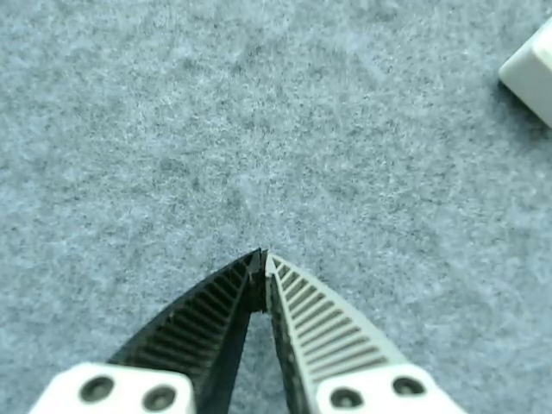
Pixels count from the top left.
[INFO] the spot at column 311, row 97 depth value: 13.9 centimeters
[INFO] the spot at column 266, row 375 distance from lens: 13.3 centimeters
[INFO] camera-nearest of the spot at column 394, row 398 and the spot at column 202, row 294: the spot at column 394, row 398
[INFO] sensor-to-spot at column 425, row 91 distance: 14.0 centimeters
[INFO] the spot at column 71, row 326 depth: 13.1 centimeters
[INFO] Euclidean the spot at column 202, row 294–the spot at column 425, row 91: 10.4 centimeters
